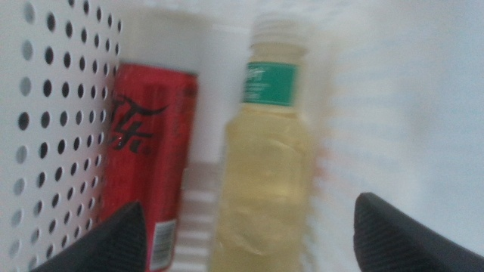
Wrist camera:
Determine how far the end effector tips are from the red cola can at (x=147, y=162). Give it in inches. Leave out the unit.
5.2
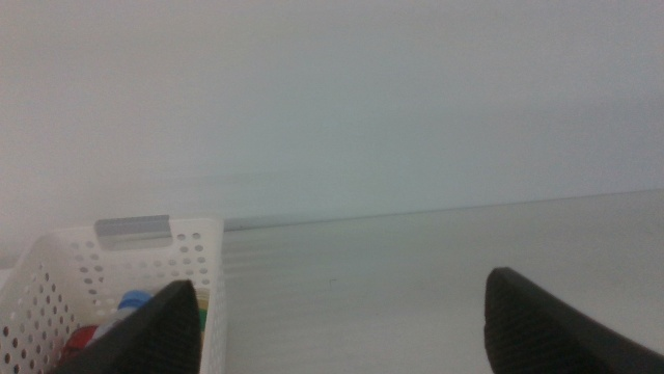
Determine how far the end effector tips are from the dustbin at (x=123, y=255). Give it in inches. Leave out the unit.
17.1
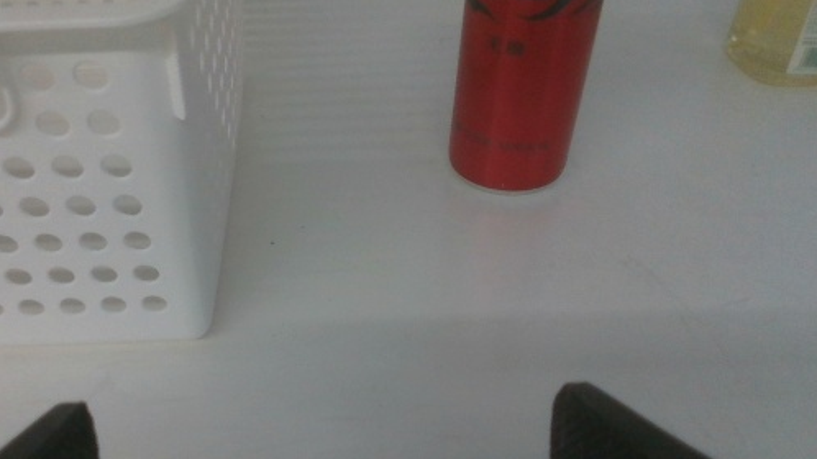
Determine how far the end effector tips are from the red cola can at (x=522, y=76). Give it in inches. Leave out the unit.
8.9
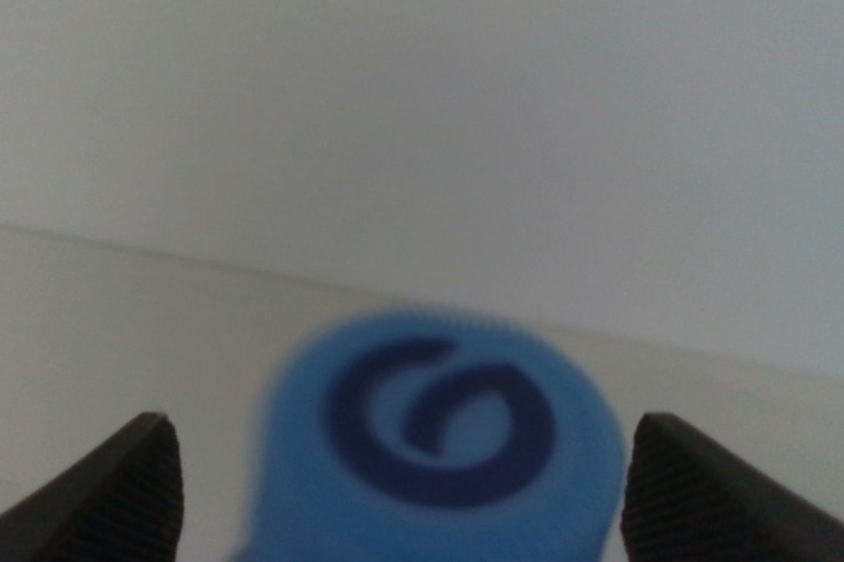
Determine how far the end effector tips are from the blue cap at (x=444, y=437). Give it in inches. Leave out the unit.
6.6
